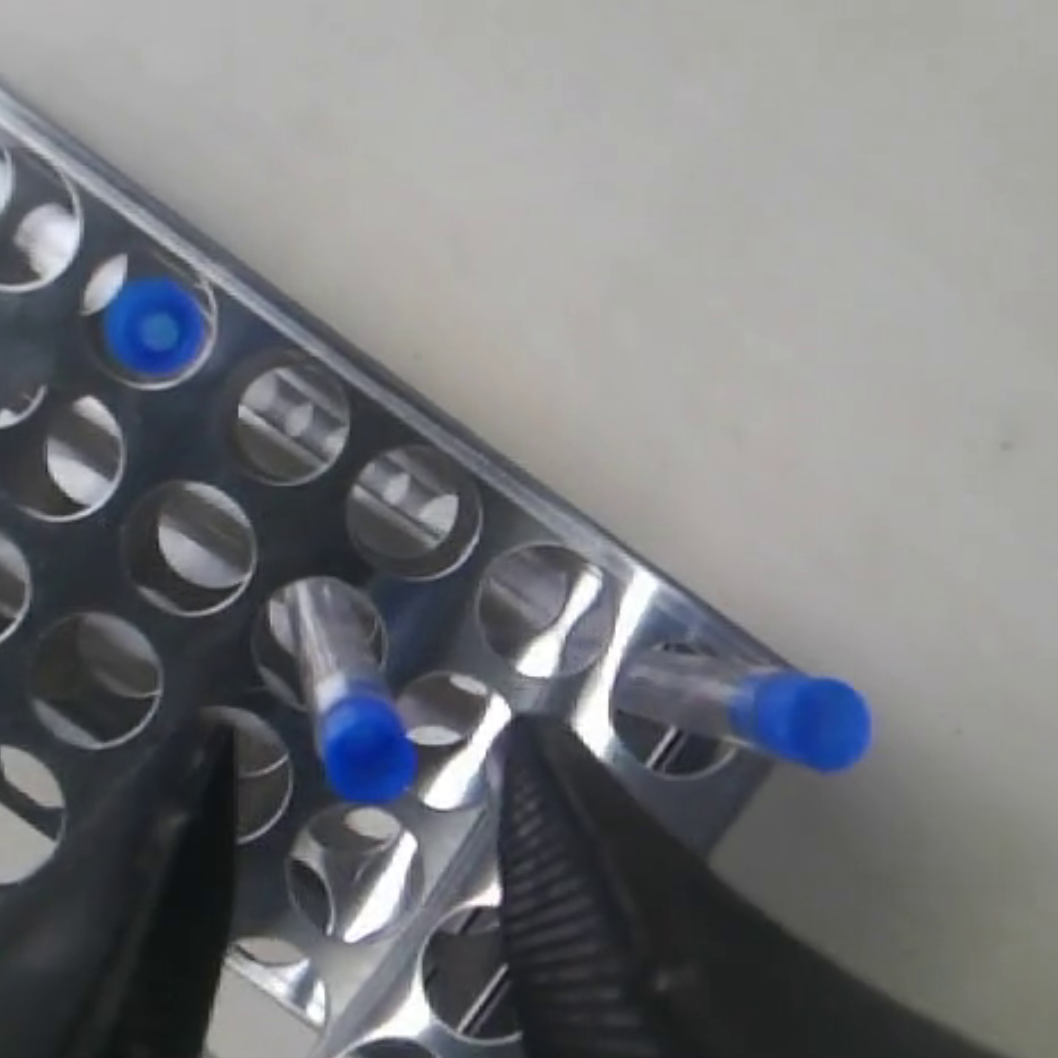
how far away is the blue cap @ (x=368, y=754) from the camera in this shot
Measure in meters. 0.145 meters
Give me the width of the blue cap @ (x=368, y=754), please. Measure in meters. 0.012 meters
